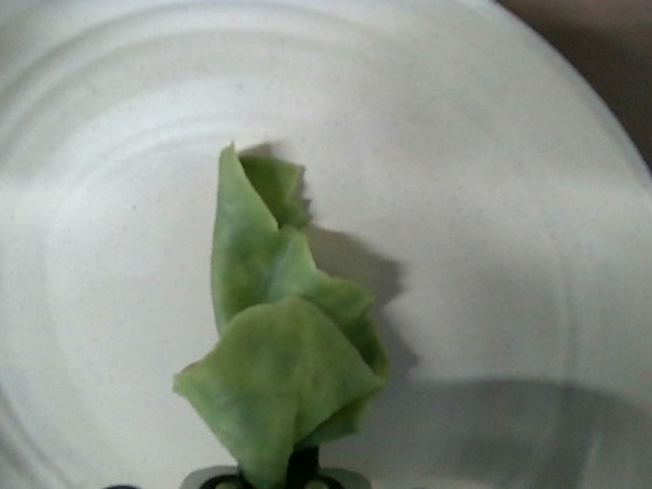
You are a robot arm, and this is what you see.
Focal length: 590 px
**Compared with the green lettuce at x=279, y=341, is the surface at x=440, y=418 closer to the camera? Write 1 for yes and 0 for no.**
0

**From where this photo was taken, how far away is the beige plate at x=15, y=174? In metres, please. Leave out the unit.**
0.135

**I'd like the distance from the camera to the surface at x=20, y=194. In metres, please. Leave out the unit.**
0.138

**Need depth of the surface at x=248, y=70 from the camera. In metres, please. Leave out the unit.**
0.124

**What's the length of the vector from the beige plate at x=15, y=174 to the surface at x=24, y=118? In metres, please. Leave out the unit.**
0.015

